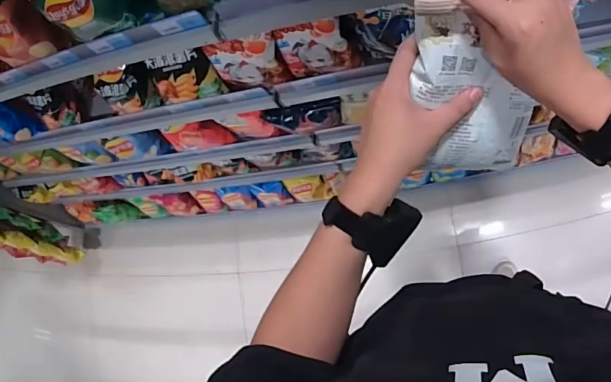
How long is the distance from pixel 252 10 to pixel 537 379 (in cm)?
55.3

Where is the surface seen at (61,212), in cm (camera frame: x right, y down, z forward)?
(-103.9, 14.5, 175.2)

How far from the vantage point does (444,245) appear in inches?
62.93

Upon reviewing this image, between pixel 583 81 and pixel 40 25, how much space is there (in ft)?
2.376

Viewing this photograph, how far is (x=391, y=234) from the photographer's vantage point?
1.506ft

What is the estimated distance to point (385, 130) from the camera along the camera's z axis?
16.24 inches

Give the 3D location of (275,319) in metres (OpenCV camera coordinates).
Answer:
(-0.033, 0.125, 0.437)

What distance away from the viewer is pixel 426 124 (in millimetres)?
408

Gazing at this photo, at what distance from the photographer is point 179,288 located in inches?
71.73

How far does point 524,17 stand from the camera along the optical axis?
0.992 feet

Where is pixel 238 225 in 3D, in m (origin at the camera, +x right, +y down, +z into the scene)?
(-0.242, 0.129, 1.645)

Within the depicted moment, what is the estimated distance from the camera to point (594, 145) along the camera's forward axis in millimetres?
344

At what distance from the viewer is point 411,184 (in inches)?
53.88

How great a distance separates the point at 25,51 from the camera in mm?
622
